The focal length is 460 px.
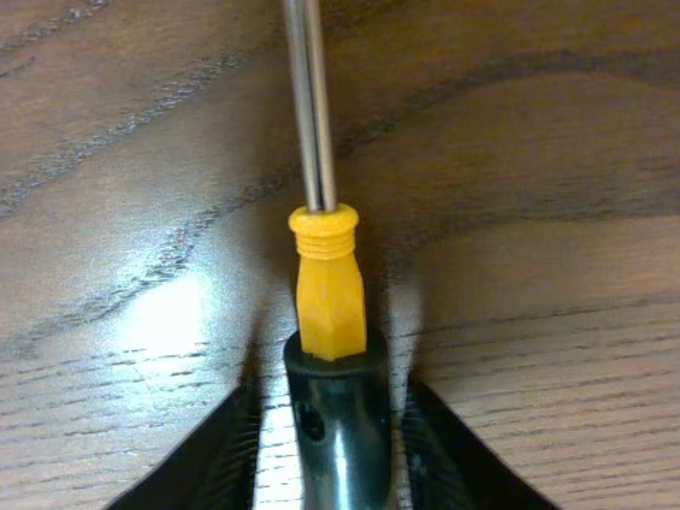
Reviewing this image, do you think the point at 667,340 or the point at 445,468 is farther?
the point at 667,340

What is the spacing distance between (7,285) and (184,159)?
0.044m

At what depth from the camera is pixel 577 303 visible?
0.087 m

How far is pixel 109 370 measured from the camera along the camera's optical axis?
92 mm

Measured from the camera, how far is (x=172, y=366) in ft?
0.301

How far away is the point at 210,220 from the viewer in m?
0.079

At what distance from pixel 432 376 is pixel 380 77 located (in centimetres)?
5.8

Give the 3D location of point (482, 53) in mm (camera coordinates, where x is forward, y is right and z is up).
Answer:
(69, 21, 30)

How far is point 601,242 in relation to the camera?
8.1 cm

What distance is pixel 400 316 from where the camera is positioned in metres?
0.087

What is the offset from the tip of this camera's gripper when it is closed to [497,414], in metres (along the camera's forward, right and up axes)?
(0.002, 0.036, 0.001)

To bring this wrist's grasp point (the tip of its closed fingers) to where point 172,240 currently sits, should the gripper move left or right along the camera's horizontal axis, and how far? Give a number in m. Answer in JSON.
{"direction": "left", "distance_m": 0.027}

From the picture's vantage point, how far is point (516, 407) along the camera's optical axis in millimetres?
96

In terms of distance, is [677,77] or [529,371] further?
[529,371]

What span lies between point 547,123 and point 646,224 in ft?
0.087

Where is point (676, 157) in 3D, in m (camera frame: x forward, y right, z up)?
(0.076, 0.055, 0.016)

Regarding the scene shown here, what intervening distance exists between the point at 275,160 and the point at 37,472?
0.093 metres

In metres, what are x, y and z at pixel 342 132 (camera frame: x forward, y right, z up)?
(0.073, 0.000, 0.020)

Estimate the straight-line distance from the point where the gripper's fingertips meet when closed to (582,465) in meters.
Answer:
0.059

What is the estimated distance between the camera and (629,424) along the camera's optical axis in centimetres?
9.8

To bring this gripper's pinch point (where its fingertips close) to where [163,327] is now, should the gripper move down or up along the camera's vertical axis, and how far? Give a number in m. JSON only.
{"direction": "up", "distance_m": 0.020}

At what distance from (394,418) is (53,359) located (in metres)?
0.071

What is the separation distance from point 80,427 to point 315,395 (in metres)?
0.059

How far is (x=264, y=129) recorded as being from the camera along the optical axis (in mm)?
73
